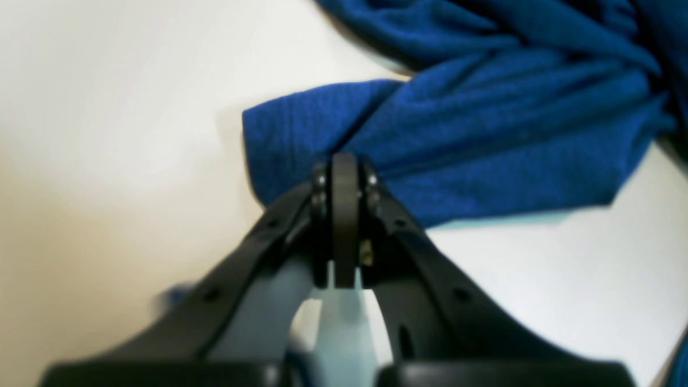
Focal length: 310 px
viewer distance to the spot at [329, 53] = 156 millimetres
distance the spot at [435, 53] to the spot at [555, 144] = 71 millimetres
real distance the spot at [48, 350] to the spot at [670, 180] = 296 millimetres
